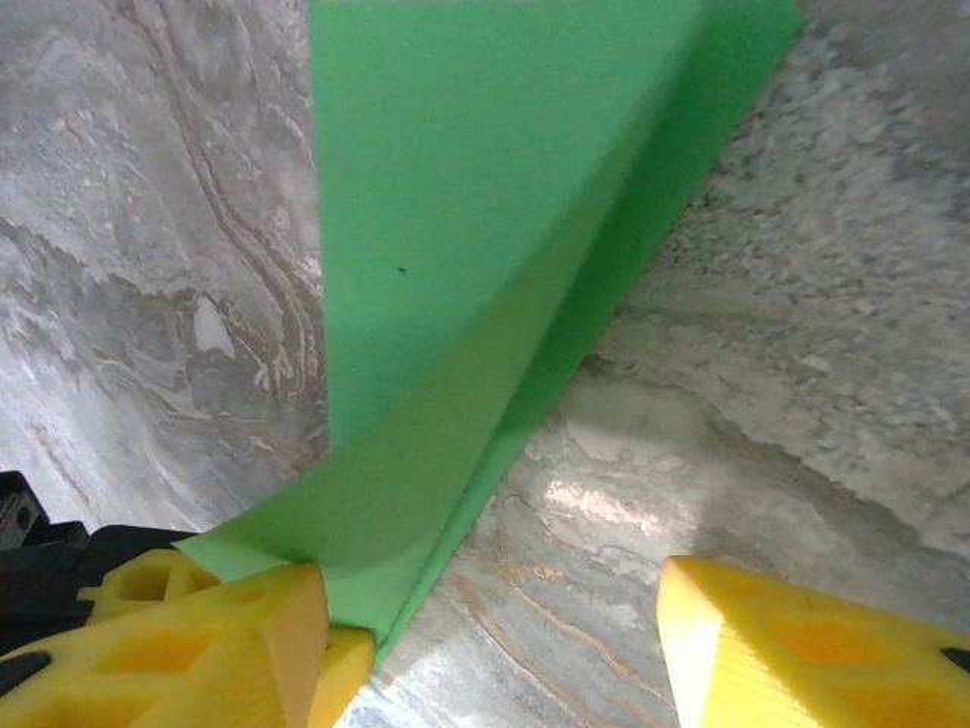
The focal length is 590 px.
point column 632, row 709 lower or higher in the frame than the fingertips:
Lower.
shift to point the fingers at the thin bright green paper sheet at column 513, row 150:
Right: 0.3cm, up: 6.2cm.
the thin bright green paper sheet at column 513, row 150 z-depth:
10.0cm.
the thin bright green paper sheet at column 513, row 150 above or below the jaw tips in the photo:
Above.
